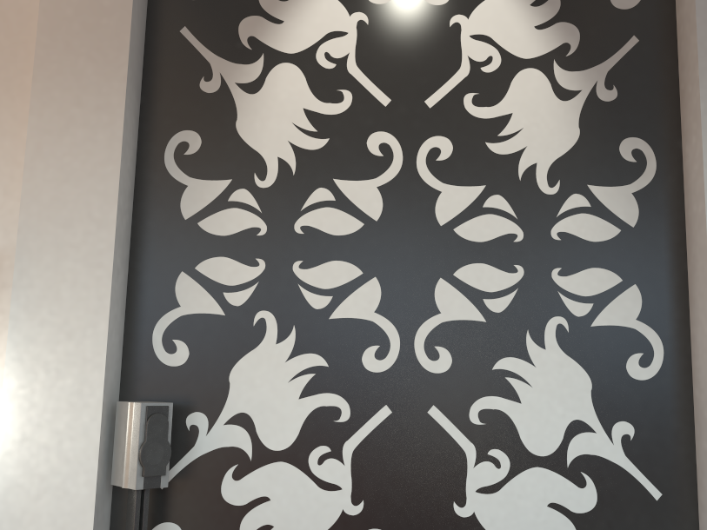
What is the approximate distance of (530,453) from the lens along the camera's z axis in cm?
318

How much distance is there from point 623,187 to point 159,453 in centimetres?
223

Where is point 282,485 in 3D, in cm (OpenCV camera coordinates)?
(-29, 91, 318)

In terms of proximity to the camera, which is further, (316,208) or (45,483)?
(316,208)

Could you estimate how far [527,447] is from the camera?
318 centimetres

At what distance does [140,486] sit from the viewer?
2929mm

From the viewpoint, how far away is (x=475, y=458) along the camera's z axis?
318 cm

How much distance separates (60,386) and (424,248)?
159cm

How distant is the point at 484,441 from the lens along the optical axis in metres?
3.19

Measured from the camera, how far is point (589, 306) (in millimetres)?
3271

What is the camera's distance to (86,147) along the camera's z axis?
10.5ft

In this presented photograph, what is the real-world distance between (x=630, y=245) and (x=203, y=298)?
185 cm

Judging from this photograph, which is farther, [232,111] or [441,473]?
[232,111]

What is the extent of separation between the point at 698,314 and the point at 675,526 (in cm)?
87

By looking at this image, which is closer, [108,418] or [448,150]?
[108,418]

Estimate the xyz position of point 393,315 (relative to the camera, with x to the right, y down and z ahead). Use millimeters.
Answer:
(170, 216, 3277)

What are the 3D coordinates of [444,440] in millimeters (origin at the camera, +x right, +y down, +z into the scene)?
(378, 726, 3194)

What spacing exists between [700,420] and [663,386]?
0.64 feet

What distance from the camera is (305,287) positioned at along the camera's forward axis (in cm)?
330

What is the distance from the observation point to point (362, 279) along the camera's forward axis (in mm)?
3304

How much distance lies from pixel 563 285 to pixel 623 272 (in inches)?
10.3
